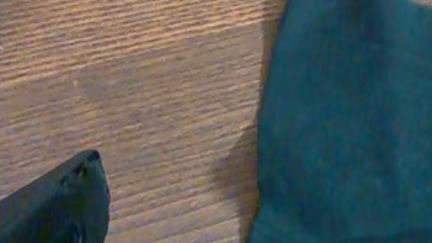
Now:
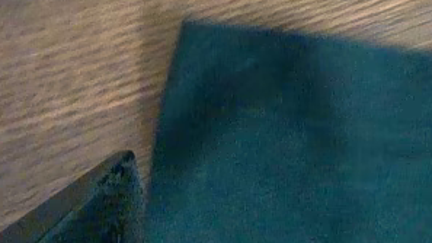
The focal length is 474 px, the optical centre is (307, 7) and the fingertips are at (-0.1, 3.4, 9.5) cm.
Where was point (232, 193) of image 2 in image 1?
[318, 85]
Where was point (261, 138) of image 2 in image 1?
[337, 52]
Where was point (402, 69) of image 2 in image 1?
[430, 19]
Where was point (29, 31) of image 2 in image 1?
out of view
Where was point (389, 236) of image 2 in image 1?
[412, 122]
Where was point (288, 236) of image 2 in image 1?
[350, 114]
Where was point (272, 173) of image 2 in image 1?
[343, 75]
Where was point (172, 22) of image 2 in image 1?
out of view
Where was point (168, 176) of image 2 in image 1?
[278, 71]
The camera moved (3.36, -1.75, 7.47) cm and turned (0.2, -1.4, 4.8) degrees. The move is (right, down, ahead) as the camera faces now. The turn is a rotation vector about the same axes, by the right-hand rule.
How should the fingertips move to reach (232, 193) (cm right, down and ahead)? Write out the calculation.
Match in image 1: (318, 85)
Lens distortion: small
Without the rotation = (318, 85) rotated by (-0.2, 1.4, -4.8) degrees = (336, 85)
Shift in y = 85 - 193 = -108 px
Pixels from centre = 85 - 7 = 78 px
Depth = (focal length * move down - pixels from centre * move ahead) / shift = (474 * (-1.75) - 78 * 7.47) / (-108) = (-829.5 - 582.66) / (-108) = -1412.16 / (-108) = 13.1 cm
Right of the camera = (x - centre x) * depth / focal length = (232 - 307) * 13.1 / 474 = -2.1 cm
Down from the camera = (y - centre y) * depth / focal length = (193 - 7) * 13.1 / 474 = 5.1 cm
From the fingertips = (right, down, depth) - fingertips = (-2.1, 5.1, 13.1) - (-0.1, 3.4, 9.5) = (-2.0, 1.7, 3.6) cm
Between the fingers? no
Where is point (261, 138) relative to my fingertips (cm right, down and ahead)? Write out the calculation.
Match in image 1: (337, 52)
Lens distortion: small
Without the rotation = (337, 52) rotated by (-0.2, 1.4, -4.8) degrees = (352, 51)
Shift in x = 352 - 261 = 91 px
Pixels from centre = 352 - 307 = 45 px
Depth = (focal length * move right - pixels from centre * move ahead) / shift = (474 * 3.36 - 45 * 7.47) / 91 = (1592.64 - 336.15) / 91 = 1256.49 / 91 = 13.8 cm
Right of the camera = (x - centre x) * depth / focal length = (261 - 307) * 13.8 / 474 = -1.3 cm
Down from the camera = (y - centre y) * depth / focal length = (138 - 7) * 13.8 / 474 = 3.8 cm
From the fingertips = (right, down, depth) - fingertips = (-1.3, 3.8, 13.8) - (-0.1, 3.4, 9.5) = (-1.2, 0.4, 4.3) cm
Between the fingers? no
